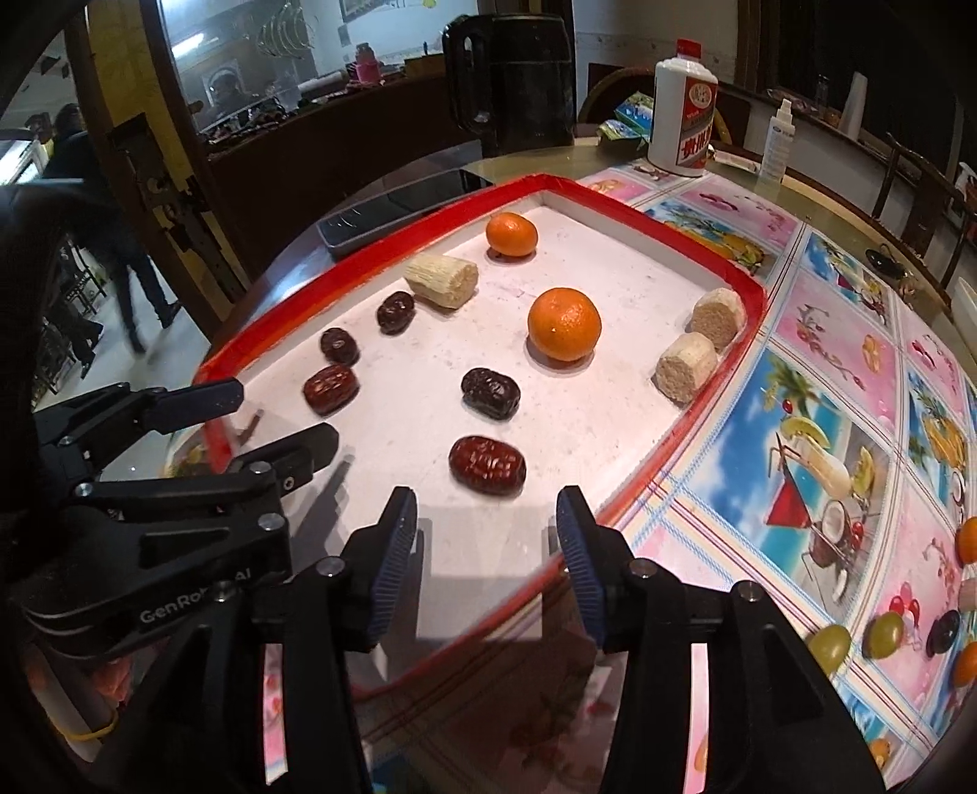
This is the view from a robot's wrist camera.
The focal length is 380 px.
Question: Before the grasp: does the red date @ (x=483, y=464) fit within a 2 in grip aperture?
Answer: Yes

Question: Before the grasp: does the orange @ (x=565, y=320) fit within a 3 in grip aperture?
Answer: Yes

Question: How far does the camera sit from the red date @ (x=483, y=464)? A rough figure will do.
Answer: 6 in

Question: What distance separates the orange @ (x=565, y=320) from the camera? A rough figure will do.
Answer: 7 in

